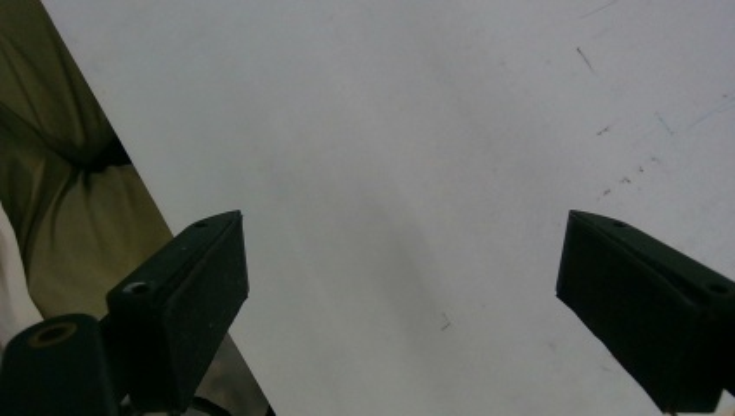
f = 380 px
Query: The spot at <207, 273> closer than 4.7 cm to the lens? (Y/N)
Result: N
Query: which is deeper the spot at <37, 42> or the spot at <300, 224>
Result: The spot at <37, 42>
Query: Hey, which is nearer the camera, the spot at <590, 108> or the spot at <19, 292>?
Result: The spot at <590, 108>
